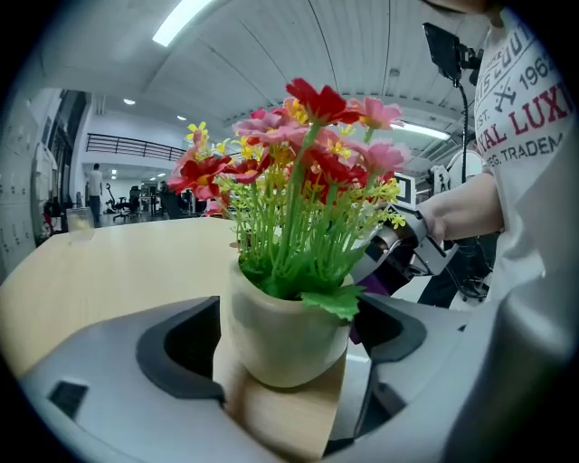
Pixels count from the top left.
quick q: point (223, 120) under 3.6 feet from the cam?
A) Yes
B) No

B

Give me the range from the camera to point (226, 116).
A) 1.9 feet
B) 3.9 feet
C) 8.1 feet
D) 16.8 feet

C

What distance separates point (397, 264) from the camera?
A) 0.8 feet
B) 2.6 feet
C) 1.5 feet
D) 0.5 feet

D

